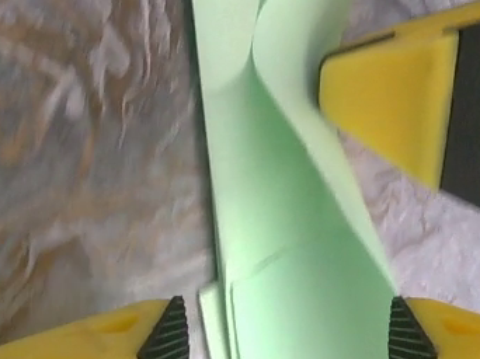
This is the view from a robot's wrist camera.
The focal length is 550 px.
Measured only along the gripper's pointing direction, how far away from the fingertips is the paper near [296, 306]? Around 4.2 centimeters.
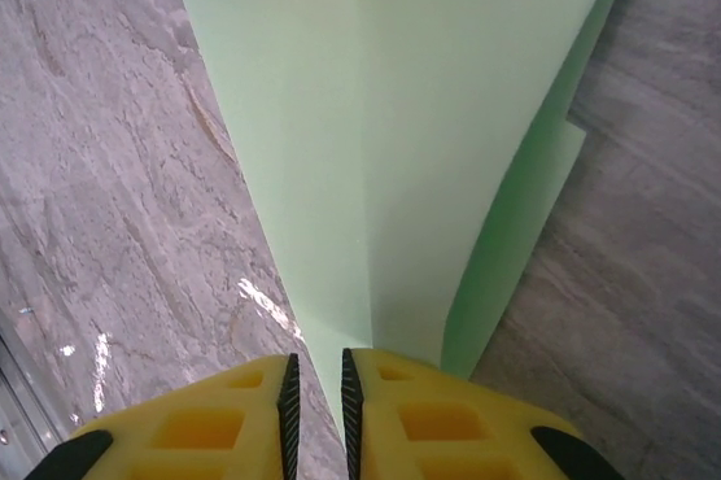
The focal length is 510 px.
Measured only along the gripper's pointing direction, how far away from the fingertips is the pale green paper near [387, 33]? Around 2.1 centimeters.
